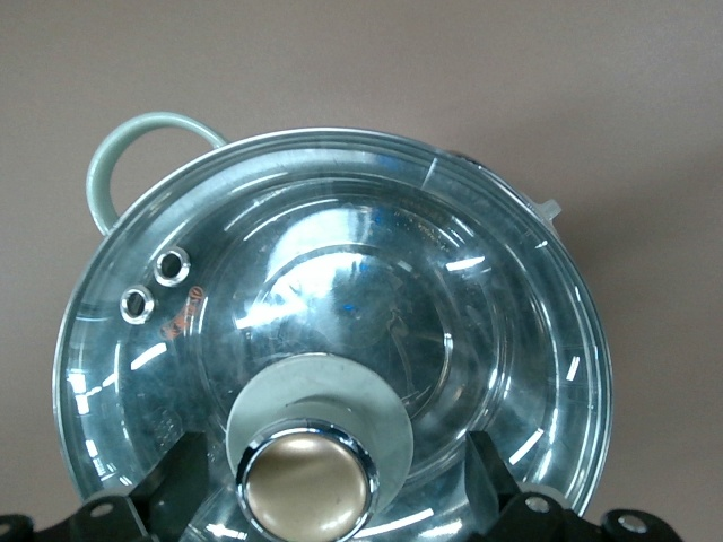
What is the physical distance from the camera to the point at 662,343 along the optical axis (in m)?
0.32

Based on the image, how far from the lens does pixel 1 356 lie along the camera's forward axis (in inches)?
13.18

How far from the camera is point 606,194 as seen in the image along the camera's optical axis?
1.004ft

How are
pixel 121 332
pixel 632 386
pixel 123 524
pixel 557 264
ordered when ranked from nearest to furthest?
pixel 123 524, pixel 557 264, pixel 121 332, pixel 632 386

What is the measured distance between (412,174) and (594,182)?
0.20 meters

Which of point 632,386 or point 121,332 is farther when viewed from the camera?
point 632,386

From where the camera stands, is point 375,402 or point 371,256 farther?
point 371,256

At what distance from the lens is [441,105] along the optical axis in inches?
11.88

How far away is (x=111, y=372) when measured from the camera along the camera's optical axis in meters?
0.20

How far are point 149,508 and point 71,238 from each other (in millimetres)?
278

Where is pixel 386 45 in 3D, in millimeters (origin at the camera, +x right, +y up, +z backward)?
(15, 158, -298)

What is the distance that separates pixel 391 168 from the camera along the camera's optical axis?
0.565ft

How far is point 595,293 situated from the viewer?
314 millimetres

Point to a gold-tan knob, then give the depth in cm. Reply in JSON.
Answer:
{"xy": [306, 484], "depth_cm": 13.3}

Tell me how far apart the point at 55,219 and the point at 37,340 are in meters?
0.10

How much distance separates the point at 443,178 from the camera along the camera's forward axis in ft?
0.56

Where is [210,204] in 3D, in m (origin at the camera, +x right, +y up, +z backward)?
(-0.065, 0.030, -0.183)

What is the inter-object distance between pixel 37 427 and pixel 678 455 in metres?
0.49
